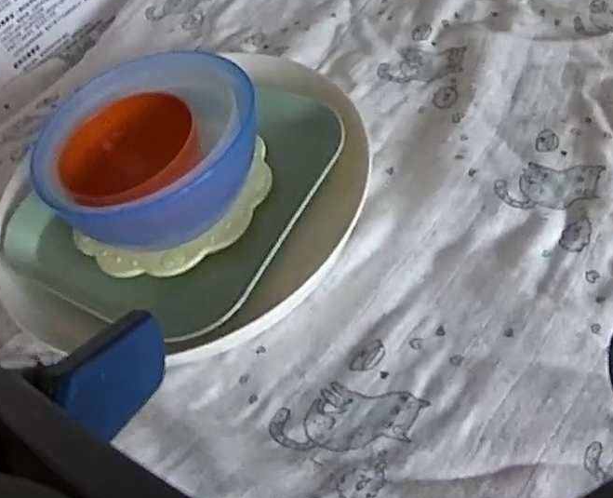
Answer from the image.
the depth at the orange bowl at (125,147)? The orange bowl at (125,147) sits 0.297 m from the camera.
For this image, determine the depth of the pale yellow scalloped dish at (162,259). Along the camera's viewing axis, the pale yellow scalloped dish at (162,259) is 0.283 m out.
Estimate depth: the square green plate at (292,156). Relative to the camera, the square green plate at (292,156) sits at a depth of 0.307 m.
